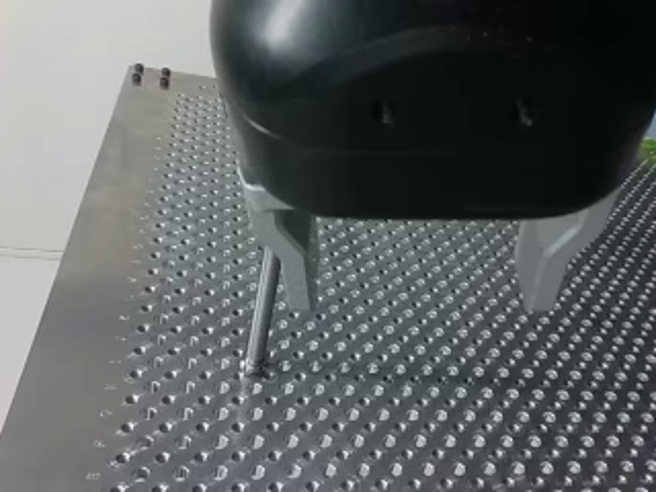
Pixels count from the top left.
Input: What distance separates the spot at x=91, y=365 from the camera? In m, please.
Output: 0.387 meters.
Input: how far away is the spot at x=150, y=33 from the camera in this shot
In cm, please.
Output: 118.0 centimeters.
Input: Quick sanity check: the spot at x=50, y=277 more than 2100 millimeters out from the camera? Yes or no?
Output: No.
